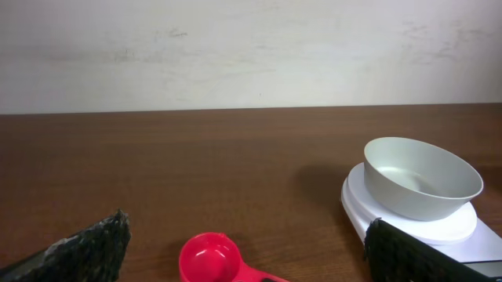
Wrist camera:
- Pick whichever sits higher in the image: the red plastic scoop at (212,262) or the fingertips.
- the fingertips
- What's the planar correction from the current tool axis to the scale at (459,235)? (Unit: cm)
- 22.4 cm to the right, then 13.8 cm down
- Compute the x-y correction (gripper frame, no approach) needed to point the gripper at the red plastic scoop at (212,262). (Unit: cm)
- 3.9 cm to the left, then 15.0 cm down
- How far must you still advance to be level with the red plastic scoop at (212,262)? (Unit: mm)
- 105 mm
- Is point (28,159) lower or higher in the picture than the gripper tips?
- higher
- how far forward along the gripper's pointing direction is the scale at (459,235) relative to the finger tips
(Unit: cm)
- 12.9 cm
